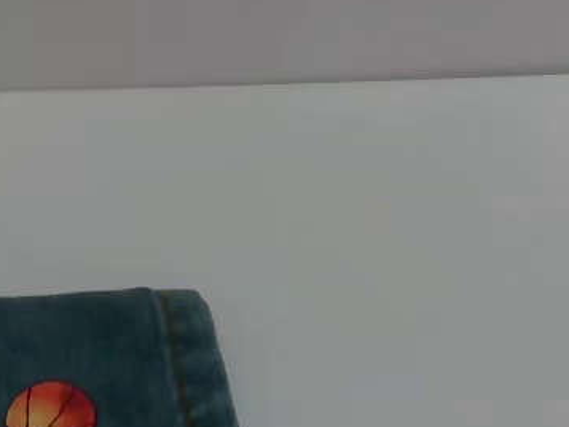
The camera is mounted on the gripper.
which is deeper pixel (416,2) or pixel (53,217)

pixel (416,2)

which is deeper pixel (419,282) or pixel (515,93)

pixel (515,93)

From the camera, how far is pixel (32,177)?

390mm

For this image, determine the depth of pixel (174,242).

371mm

